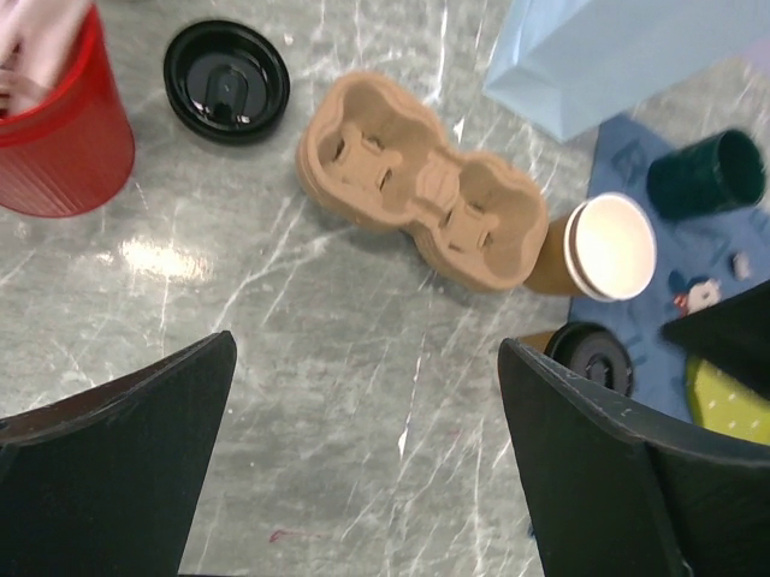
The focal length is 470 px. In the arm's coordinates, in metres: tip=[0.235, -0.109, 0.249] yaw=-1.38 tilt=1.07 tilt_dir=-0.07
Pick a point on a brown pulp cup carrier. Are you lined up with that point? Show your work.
Brown pulp cup carrier: pixel (378, 161)
Where the gripper would land if lowered straight down: (247, 348)
Gap right in the image ≈ 0.094 m
Gap up in the image ≈ 0.157 m
Image right, in the arm's axes = (cos(yaw), sin(yaw)) = (cos(-1.38), sin(-1.38)) = (0.190, -0.982)
Image up, in the arm's axes = (-sin(yaw), cos(yaw)) = (0.982, 0.190)
Move = gap right * image right + gap up * image up = 0.094 * (0.190, -0.982) + 0.157 * (0.982, 0.190) = (0.172, -0.062) m
New position = tip + move = (0.235, -0.109) + (0.172, -0.062) = (0.407, -0.171) m
Length of the move = sqrt(0.172^2 + (-0.062)^2) = 0.183 m
Lined up (within 0.02 m)? 0.183 >= 0.02, so no
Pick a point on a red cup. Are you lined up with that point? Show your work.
Red cup: pixel (67, 149)
Where the gripper would land if lowered straight down: (247, 348)
Gap right in the image ≈ -0.111 m
Gap up in the image ≈ 0.100 m
Image right, in the arm's axes = (cos(yaw), sin(yaw)) = (cos(-1.38), sin(-1.38)) = (0.190, -0.982)
Image up, in the arm's axes = (-sin(yaw), cos(yaw)) = (0.982, 0.190)
Move = gap right * image right + gap up * image up = -0.111 * (0.190, -0.982) + 0.100 * (0.982, 0.190) = (0.077, 0.128) m
New position = tip + move = (0.235, -0.109) + (0.077, 0.128) = (0.312, 0.019) m
Length of the move = sqrt(0.077^2 + 0.128^2) = 0.149 m
Lined up (within 0.02 m)? 0.149 >= 0.02, so no
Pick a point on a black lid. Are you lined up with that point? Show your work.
Black lid: pixel (225, 75)
Where the gripper would land if lowered straight down: (247, 348)
Gap right in the image ≈ -0.030 m
Gap up in the image ≈ 0.207 m
Image right, in the arm's axes = (cos(yaw), sin(yaw)) = (cos(-1.38), sin(-1.38)) = (0.190, -0.982)
Image up, in the arm's axes = (-sin(yaw), cos(yaw)) = (0.982, 0.190)
Move = gap right * image right + gap up * image up = -0.030 * (0.190, -0.982) + 0.207 * (0.982, 0.190) = (0.198, 0.069) m
New position = tip + move = (0.235, -0.109) + (0.198, 0.069) = (0.433, -0.040) m
Length of the move = sqrt(0.198^2 + 0.069^2) = 0.210 m
Lined up (within 0.02 m)? 0.210 >= 0.02, so no
